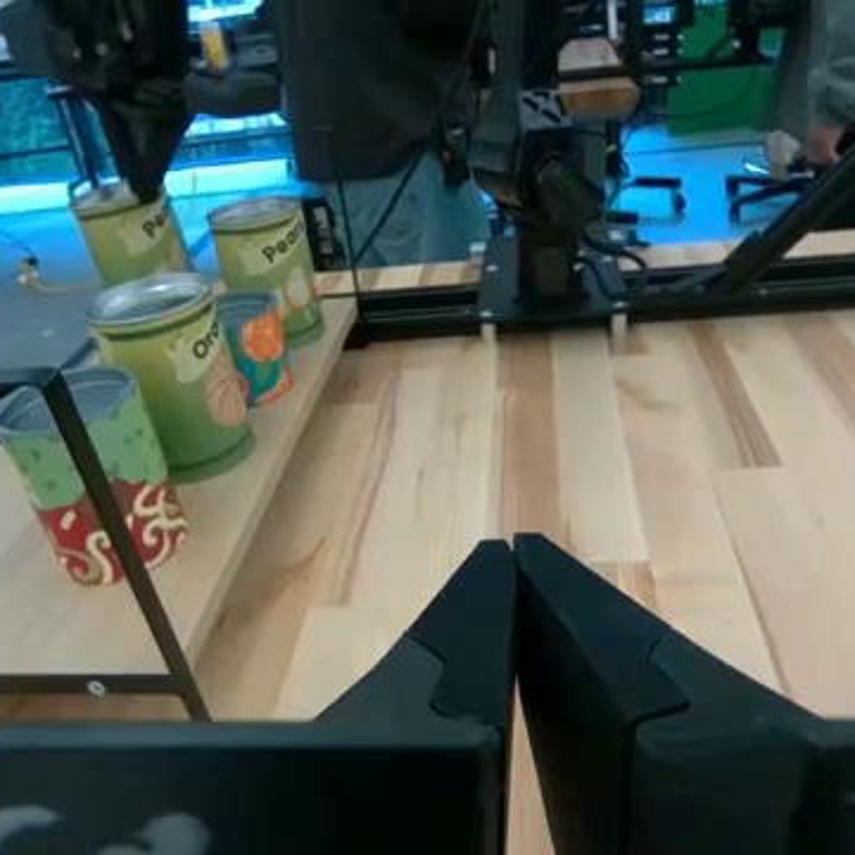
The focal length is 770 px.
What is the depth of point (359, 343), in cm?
67.0
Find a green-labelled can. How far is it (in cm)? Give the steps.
Location: (255, 224)
Edges: (226, 282), (312, 265)
Apparent size = √((312 - 226)² + (282 - 265)²) = 88 px
Physical size ≈ 6.3 cm
Distance from the camera = focal length × physical size / apparent size = 770 × 6.3 / 88 = 55.1 cm
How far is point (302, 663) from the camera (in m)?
0.368
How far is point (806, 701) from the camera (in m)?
0.318
